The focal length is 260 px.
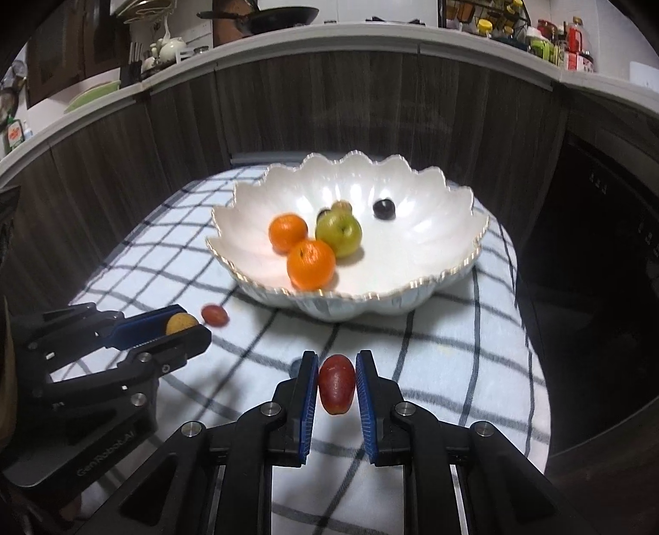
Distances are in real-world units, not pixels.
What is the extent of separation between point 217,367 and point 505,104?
30.34 inches

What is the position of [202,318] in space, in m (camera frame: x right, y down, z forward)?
(-0.127, 0.048, 0.238)

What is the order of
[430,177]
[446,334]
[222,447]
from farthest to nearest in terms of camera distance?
[430,177]
[446,334]
[222,447]

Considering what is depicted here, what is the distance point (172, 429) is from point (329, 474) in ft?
0.408

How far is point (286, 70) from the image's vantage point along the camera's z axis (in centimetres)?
56.8

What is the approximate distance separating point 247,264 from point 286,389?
0.613ft

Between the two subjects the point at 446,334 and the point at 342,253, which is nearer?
the point at 446,334

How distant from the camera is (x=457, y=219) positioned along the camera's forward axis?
0.875ft

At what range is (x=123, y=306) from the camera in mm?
250

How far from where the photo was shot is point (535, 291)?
1.861ft

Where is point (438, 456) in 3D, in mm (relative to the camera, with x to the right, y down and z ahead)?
(29, 49, 52)

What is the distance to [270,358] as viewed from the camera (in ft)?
0.661

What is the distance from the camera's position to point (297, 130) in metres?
0.694

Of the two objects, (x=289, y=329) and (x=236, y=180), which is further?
(x=236, y=180)

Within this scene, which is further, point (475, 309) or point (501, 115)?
point (501, 115)

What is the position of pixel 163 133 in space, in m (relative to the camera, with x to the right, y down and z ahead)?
(-0.644, -0.535, 0.788)

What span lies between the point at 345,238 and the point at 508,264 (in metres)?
0.207

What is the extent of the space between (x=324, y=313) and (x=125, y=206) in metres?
1.011

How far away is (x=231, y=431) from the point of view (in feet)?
0.222

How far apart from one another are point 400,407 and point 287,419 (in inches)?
1.45

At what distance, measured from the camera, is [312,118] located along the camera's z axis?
65.5 cm

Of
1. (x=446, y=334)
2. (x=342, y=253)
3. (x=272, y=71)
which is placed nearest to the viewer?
(x=446, y=334)

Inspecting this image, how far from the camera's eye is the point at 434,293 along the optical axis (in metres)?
0.239
